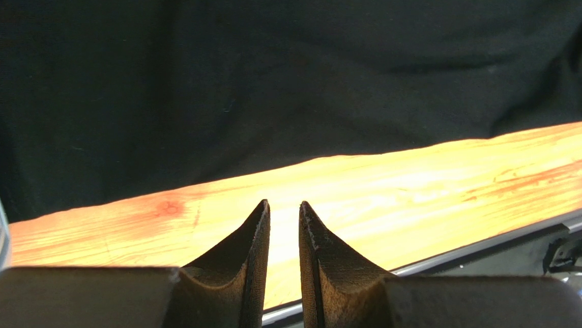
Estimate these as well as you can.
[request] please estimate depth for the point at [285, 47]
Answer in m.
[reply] 0.180 m
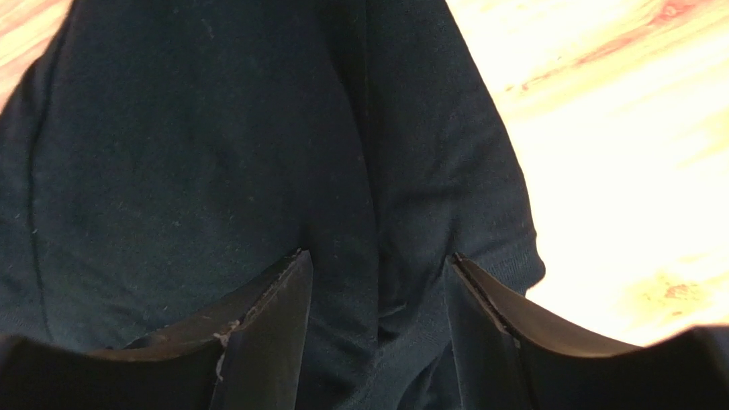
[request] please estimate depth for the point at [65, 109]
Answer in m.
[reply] 0.138 m
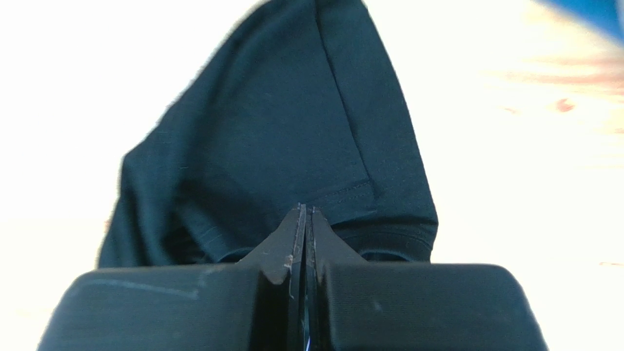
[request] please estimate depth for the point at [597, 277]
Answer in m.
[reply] 0.232 m
